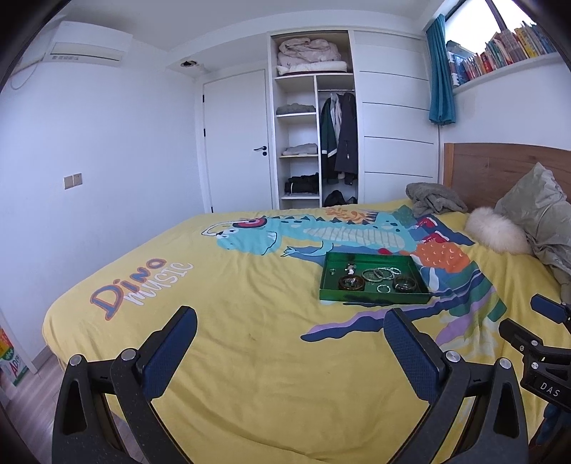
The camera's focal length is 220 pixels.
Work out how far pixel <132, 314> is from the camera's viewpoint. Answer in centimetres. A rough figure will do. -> 47
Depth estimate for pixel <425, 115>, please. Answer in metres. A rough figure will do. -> 1.36
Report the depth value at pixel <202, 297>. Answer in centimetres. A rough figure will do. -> 58
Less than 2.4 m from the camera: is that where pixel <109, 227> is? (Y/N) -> Y.
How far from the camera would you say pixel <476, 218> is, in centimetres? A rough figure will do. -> 59
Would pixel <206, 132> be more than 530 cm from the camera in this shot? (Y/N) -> N.
